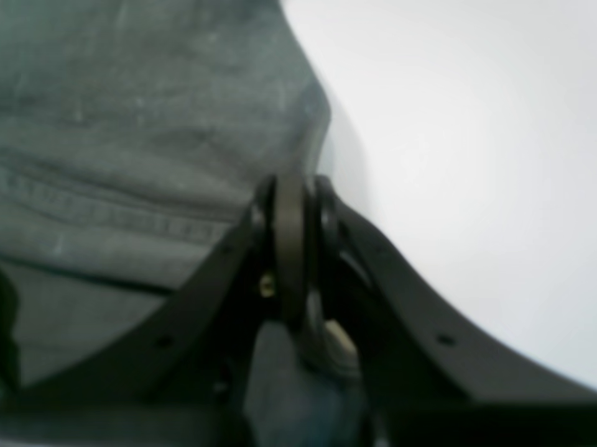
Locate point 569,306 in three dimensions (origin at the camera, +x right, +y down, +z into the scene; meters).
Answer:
(0.098, 0.030, 0.122)

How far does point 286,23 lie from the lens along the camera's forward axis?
5.20 inches

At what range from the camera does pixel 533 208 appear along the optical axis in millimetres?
125

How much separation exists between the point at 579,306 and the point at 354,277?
0.317 feet

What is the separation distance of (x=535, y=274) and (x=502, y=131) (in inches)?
2.13

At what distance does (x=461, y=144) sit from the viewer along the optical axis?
12.6 centimetres

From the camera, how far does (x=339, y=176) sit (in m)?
0.124

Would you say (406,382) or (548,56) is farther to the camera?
(548,56)

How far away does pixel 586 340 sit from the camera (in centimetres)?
12.1

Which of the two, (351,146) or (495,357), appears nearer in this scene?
(495,357)

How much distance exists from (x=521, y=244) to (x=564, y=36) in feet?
0.274

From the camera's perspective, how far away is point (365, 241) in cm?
8.8

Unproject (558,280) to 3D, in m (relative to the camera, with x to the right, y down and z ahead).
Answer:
(0.095, 0.021, 0.123)

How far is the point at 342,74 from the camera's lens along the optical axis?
0.420ft

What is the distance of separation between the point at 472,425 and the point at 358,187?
0.094 metres

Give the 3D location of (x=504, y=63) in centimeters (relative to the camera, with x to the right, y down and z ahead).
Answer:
(7.9, -6.1, 12.9)

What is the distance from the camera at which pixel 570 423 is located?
37 millimetres

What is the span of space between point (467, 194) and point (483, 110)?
0.107 ft

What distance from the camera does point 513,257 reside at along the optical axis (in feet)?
0.404

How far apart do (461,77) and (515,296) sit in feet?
0.274
